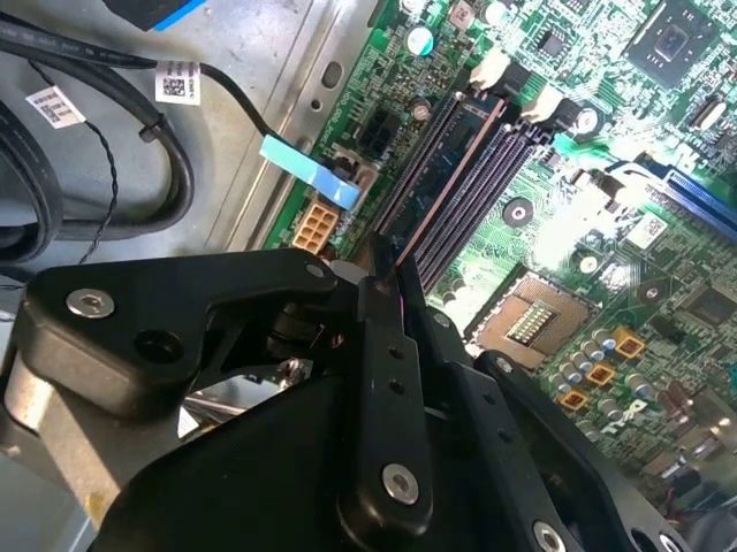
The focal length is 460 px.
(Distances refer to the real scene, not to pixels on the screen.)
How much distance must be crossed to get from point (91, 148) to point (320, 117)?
8.9 centimetres

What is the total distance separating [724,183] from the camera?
172mm

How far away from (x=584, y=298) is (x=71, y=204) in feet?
0.706

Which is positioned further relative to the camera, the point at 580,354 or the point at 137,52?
the point at 580,354

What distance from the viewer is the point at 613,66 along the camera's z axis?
151 mm

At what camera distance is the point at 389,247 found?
0.152 meters

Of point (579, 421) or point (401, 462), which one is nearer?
point (401, 462)

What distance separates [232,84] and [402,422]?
127mm

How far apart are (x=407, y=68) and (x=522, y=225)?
0.074 meters

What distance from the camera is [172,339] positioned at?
2.82 inches

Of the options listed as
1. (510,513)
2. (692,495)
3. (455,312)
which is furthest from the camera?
(692,495)

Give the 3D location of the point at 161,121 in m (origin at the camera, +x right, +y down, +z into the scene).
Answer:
(-0.072, -0.054, 0.159)

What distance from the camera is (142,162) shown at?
0.175 metres

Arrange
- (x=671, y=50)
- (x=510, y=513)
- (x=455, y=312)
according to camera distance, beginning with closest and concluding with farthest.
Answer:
(x=510, y=513), (x=671, y=50), (x=455, y=312)

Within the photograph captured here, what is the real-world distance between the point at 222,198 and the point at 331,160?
0.174ft

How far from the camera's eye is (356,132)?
0.157 meters

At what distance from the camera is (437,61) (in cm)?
14.8

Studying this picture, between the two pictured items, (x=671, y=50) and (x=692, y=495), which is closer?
(x=671, y=50)

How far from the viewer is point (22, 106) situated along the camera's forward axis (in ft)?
0.527

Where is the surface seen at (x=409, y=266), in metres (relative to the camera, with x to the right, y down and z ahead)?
(0.013, -0.003, 0.147)

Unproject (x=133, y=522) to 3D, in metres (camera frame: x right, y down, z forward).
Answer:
(-0.026, 0.028, 0.051)

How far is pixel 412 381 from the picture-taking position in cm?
8.6

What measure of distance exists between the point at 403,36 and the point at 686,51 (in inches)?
3.72
